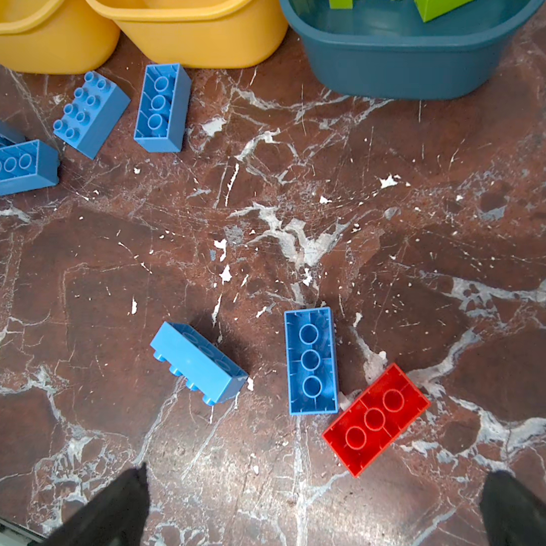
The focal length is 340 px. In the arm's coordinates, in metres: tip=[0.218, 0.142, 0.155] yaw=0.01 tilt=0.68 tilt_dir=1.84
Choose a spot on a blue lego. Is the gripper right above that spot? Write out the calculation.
Blue lego: at (310, 361)
Spot straight below the gripper: (347, 416)
Offset right in the image ≈ -0.025 m
Offset up in the image ≈ 0.032 m
Image right, in the arm's axes = (cos(yaw), sin(yaw)) = (cos(0.01), sin(0.01)) = (1.000, 0.010)
Image up, in the arm's axes = (-sin(yaw), cos(yaw)) = (-0.010, 1.000)
Move = offset right * image right + offset up * image up = -0.025 * (1.000, 0.010) + 0.032 * (-0.010, 1.000) = (-0.025, 0.032) m
Target = tip + move = (0.218, 0.142) + (-0.025, 0.032) = (0.193, 0.174) m
Distance to move = sqrt((-0.025)^2 + 0.032^2) = 0.041 m
Lined up (within 0.02 m)? 0.041 >= 0.02, so no
